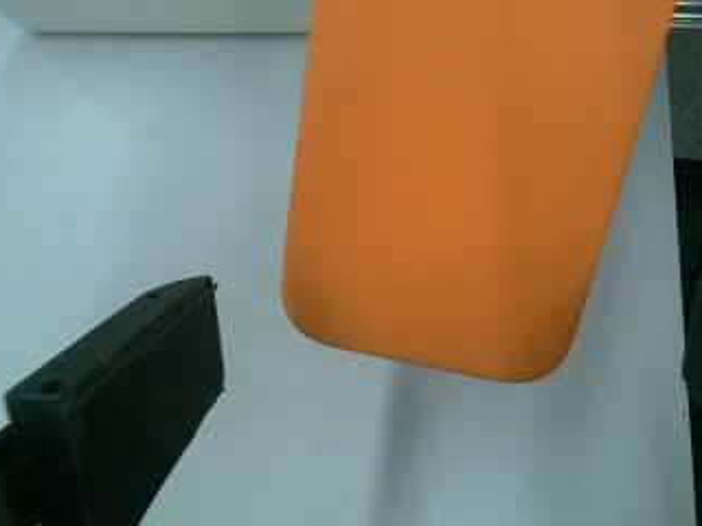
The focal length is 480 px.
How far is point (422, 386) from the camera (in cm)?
18.6
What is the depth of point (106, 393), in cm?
5.8
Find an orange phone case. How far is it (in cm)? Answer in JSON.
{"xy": [474, 104], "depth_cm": 10.4}
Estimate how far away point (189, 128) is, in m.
0.254
